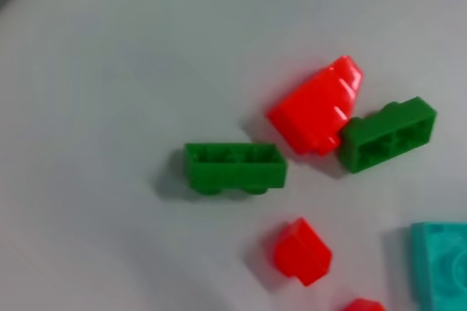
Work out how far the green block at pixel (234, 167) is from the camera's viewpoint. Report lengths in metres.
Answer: 0.180 metres
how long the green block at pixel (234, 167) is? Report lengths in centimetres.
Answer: 3.3 centimetres
